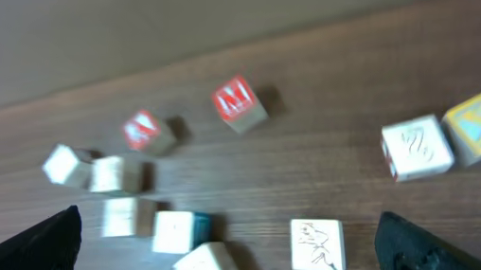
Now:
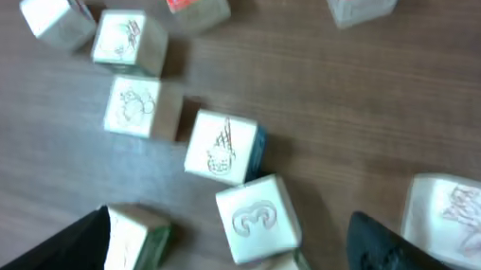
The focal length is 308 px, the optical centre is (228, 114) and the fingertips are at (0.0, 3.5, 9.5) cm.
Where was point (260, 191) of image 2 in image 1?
[199, 255]
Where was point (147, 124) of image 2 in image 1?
[130, 227]
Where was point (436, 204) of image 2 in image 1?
[294, 235]
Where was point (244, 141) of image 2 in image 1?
[185, 224]
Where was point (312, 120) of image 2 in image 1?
[234, 197]
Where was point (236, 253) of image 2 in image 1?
out of view
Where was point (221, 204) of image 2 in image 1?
[178, 269]
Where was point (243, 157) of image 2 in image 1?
[188, 234]
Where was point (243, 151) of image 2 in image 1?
[187, 230]
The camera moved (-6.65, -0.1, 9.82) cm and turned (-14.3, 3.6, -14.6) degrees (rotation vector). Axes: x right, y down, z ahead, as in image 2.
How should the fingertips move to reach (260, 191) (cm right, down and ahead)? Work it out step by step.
Match in image 1: (199, 255)
Lens distortion: small
With the camera's turn undone = (199, 255) rotated by (14.3, -3.6, 14.6) degrees = (159, 159)
Parallax in x = 159 - 260 = -101 px
Pixels from centre = 159 - 228 = -69 px
Depth = (focal length · move right - pixels from centre · move ahead) / parallax = (308 · (-6.65) - (-69) · 9.82) / (-101) = (-2048.2 - (-677.58)) / (-101) = -1370.62 / (-101) = 13.6 cm
Right of the camera = (x - centre x) · depth / focal length = (260 - 228) · 13.6 / 308 = 1.4 cm
Down from the camera = (y - centre y) · depth / focal length = (191 - 114) · 13.6 / 308 = 3.4 cm
From the fingertips = (right, down, depth) - fingertips = (1.4, 3.4, 13.6) - (0.0, 3.5, 9.5) = (1.4, -0.1, 4.1) cm
Would closing now pinch that exact spot? no
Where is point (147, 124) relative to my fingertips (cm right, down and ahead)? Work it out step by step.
Match in image 1: (130, 227)
Lens distortion: small
With the camera's turn undone = (130, 227) rotated by (14.3, -3.6, 14.6) degrees = (98, 118)
Parallax in x = 98 - 147 = -49 px
Pixels from centre = 98 - 228 = -130 px
Depth = (focal length · move right - pixels from centre · move ahead) / parallax = (308 · (-6.65) - (-130) · 9.82) / (-49) = (-2048.2 - (-1276.6)) / (-49) = -771.6 / (-49) = 15.7 cm
Right of the camera = (x - centre x) · depth / focal length = (147 - 228) · 15.7 / 308 = -4.1 cm
Down from the camera = (y - centre y) · depth / focal length = (124 - 114) · 15.7 / 308 = 0.5 cm
From the fingertips = (right, down, depth) - fingertips = (-4.1, 0.5, 15.7) - (0.0, 3.5, 9.5) = (-4.1, -3.0, 6.2) cm
Would closing now pinch that exact spot? no
